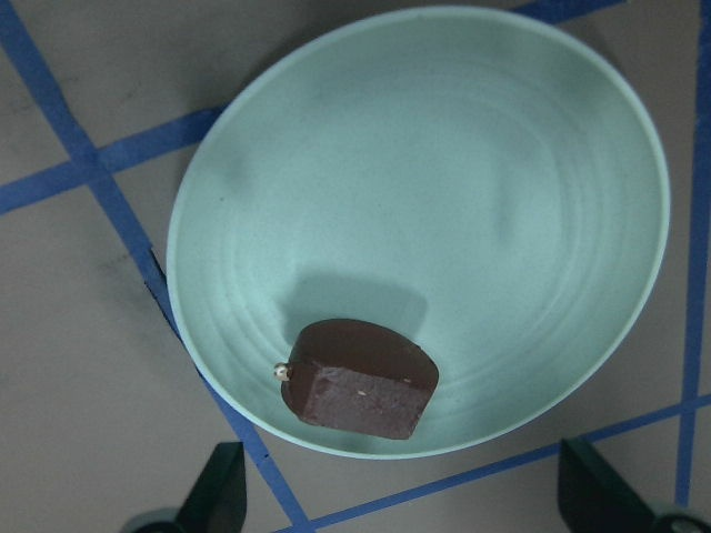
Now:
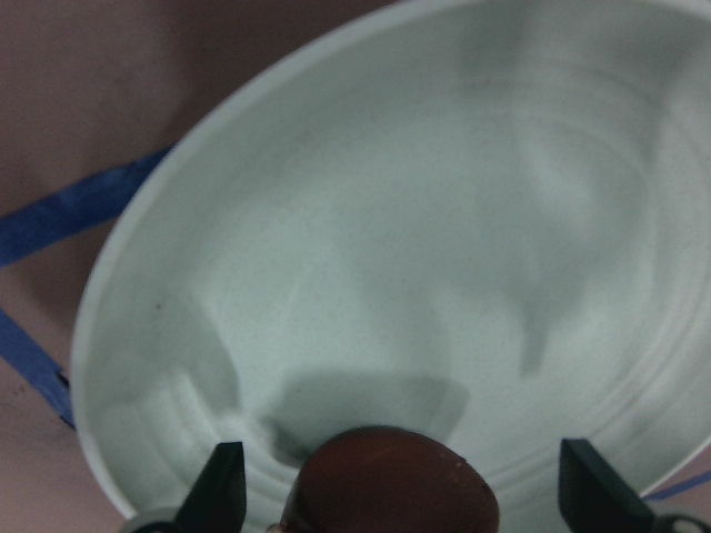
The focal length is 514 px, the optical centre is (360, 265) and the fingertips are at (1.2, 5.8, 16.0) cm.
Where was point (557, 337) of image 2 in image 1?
[491, 264]
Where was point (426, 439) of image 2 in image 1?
[393, 332]
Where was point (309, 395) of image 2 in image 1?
[311, 288]
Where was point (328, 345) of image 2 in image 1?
[327, 248]
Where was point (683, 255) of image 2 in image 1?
[580, 209]
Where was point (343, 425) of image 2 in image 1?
[334, 316]
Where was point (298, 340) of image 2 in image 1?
[307, 241]
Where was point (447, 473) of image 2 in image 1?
[403, 347]
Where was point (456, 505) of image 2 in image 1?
[407, 363]
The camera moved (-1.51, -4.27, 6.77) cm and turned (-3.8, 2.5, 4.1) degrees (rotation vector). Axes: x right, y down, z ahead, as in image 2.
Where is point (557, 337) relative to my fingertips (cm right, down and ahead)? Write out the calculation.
Same point in image 1: (491, 264)
Lens distortion: small
Without the rotation = (491, 264) rotated by (3.8, -2.5, -4.1) degrees = (466, 222)
Shift in y = 222 - 337 = -115 px
Pixels from centre = 222 - 265 = -43 px
Depth = (focal length * move down - pixels from centre * move ahead) / shift = (514 * (-4.27) - (-43) * 6.77) / (-115) = (-2194.78 - (-291.11)) / (-115) = -1903.67 / (-115) = 16.6 cm
Right of the camera = (x - centre x) * depth / focal length = (557 - 360) * 16.6 / 514 = 6.4 cm
Down from the camera = (y - centre y) * depth / focal length = (337 - 265) * 16.6 / 514 = 2.3 cm
Offset = (right, down, depth) - fingertips = (6.4, 2.3, 16.6) - (1.2, 5.8, 16.0) = (5.2, -3.5, 0.6) cm
Between the fingers? no
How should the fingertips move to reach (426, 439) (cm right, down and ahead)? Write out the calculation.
Same point in image 1: (393, 332)
Lens distortion: small
Without the rotation = (393, 332) rotated by (3.8, -2.5, -4.1) degrees = (374, 296)
Shift in y = 296 - 439 = -143 px
Pixels from centre = 296 - 265 = 31 px
Depth = (focal length * move down - pixels from centre * move ahead) / shift = (514 * (-4.27) - 31 * 6.77) / (-143) = (-2194.78 - 209.87) / (-143) = -2404.65 / (-143) = 16.8 cm
Right of the camera = (x - centre x) * depth / focal length = (426 - 360) * 16.8 / 514 = 2.2 cm
Down from the camera = (y - centre y) * depth / focal length = (439 - 265) * 16.8 / 514 = 5.7 cm
Offset = (right, down, depth) - fingertips = (2.2, 5.7, 16.8) - (1.2, 5.8, 16.0) = (1.0, -0.1, 0.8) cm
Between the fingers? maybe
